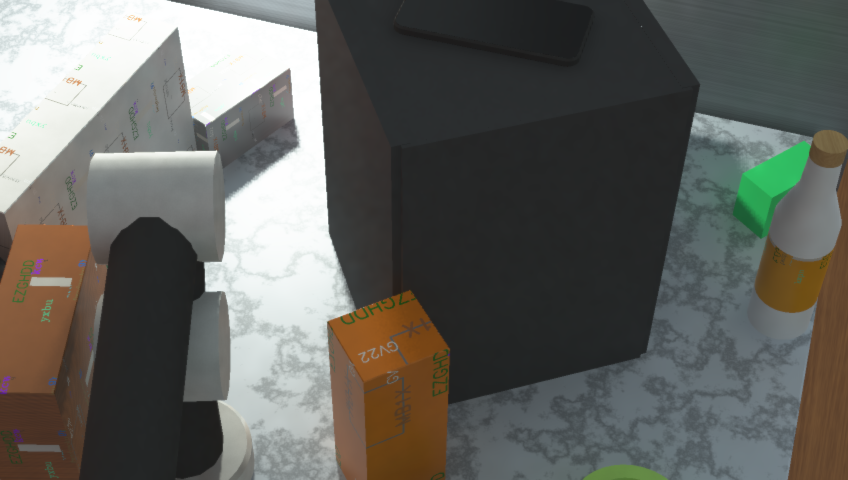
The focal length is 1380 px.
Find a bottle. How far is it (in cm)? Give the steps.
Pixel: (800, 244)
Edge pixels: (771, 223), (834, 244)
Apparent size = √((834 − 771)² + (244 − 223)²) = 66 px
Actual size ≈ 5.9 cm
Depth = focal length × actual size / apparent size = 1380 × 5.9 / 66 = 123.4 cm
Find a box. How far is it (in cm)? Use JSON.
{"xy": [389, 392], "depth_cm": 107.0}
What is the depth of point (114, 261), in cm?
103.5
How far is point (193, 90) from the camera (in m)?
1.459
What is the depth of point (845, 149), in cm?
117.3
